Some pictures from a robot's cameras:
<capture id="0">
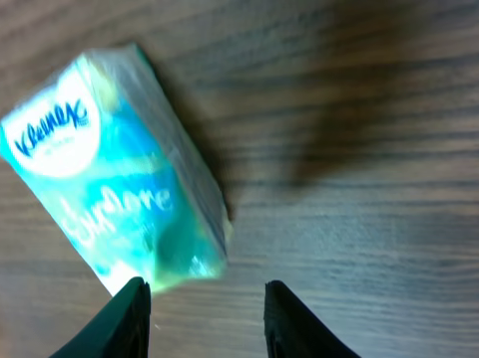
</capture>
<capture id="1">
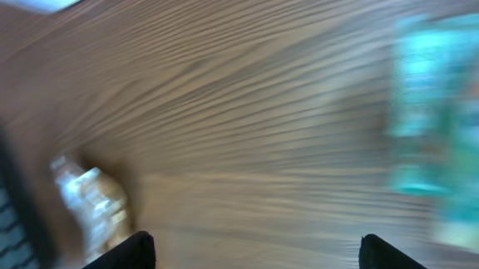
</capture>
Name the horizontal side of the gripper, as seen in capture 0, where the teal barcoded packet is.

left

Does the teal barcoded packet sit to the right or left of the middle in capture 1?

right

